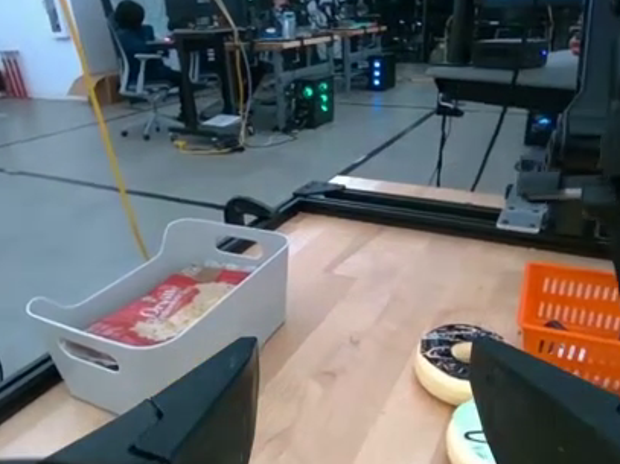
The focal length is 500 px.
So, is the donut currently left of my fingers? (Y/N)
N

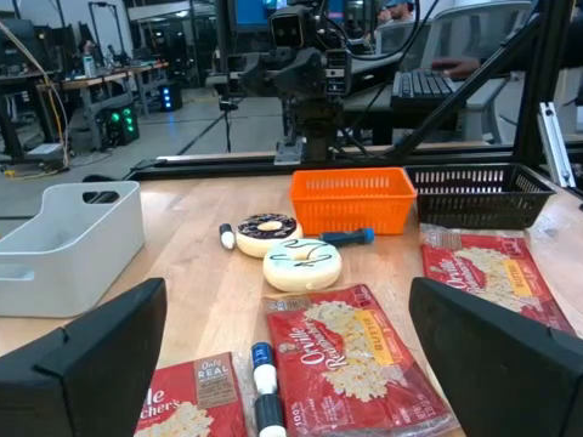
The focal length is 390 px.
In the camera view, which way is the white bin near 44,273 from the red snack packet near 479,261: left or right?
left

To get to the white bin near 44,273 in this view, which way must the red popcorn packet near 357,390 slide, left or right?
left

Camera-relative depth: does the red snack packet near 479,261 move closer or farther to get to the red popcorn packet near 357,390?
closer

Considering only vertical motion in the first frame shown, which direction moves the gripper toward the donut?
down

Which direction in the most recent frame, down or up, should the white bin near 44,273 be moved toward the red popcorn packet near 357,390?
down

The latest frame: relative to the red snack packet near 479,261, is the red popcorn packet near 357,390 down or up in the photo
down

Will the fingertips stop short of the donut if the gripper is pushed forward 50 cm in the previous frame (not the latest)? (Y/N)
N

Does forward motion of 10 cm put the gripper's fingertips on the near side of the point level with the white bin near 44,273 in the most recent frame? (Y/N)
Y

